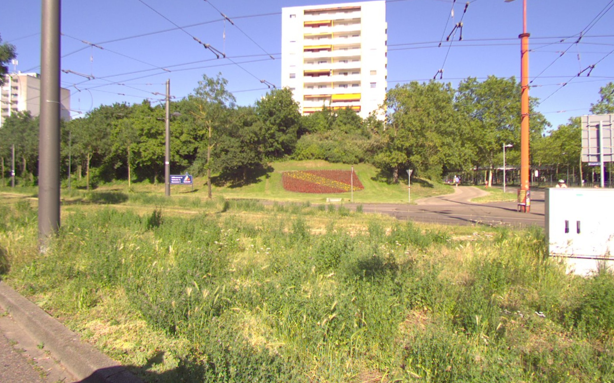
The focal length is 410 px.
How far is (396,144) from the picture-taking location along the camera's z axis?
43.8m

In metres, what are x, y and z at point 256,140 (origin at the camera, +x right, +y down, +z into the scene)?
(-5.45, -5.40, 44.27)

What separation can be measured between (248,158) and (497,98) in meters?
48.0

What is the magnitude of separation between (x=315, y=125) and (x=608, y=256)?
54.3m

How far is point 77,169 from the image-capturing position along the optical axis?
2825 inches

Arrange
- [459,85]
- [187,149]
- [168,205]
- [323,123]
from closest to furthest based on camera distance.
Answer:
[168,205] → [187,149] → [323,123] → [459,85]

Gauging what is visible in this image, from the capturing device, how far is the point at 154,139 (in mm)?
55328

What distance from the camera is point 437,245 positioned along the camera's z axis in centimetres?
926

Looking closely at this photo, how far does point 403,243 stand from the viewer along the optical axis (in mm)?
8967

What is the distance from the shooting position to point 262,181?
4844cm

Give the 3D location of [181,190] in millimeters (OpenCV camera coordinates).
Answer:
(-15493, -179, 50780)

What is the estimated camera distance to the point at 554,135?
76840 mm

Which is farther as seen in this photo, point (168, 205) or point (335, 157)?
point (335, 157)

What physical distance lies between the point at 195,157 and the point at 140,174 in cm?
1152

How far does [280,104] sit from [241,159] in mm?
11913

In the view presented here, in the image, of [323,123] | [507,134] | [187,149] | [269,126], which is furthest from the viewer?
[507,134]

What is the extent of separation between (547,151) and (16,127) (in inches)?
3316

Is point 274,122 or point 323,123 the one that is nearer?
point 274,122

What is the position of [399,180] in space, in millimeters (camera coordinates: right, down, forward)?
(11338, -1355, 50290)

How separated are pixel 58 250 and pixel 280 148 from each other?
46.0 metres

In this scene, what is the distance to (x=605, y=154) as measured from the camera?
29.0 meters

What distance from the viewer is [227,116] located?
2702cm

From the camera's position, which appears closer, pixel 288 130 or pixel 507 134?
pixel 288 130
